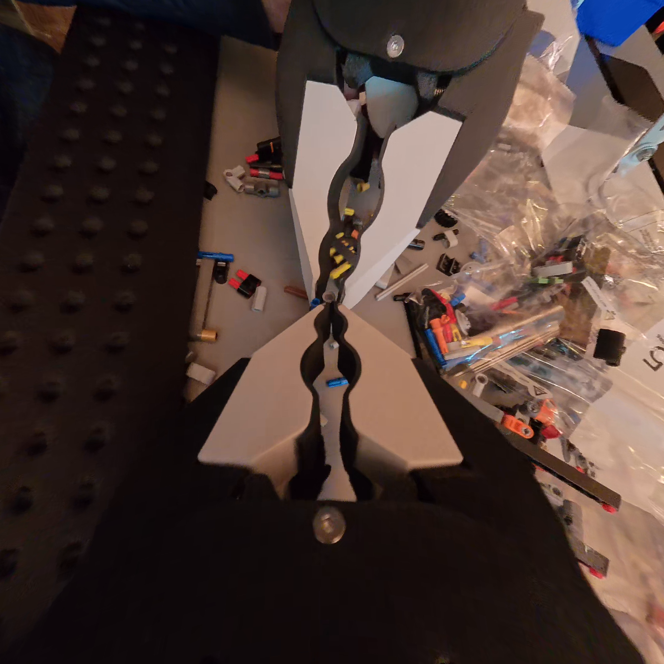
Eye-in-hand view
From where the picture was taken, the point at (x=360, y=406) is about 7.8 cm away.
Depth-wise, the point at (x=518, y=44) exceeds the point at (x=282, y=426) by 2.4 cm.
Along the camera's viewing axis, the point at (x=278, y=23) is 18.6 cm out.
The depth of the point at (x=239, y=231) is 19.8 cm.
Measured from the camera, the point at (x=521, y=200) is 26.0 cm away.
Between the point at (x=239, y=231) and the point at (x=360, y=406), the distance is 16.9 cm.
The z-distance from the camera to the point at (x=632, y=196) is 27.0 cm.
